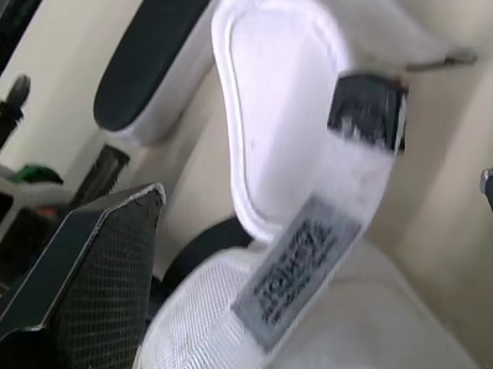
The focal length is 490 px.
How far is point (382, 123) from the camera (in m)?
0.111
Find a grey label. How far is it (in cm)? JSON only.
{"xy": [318, 235], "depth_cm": 11.5}
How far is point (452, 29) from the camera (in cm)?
19.3
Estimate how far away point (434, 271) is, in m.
0.162
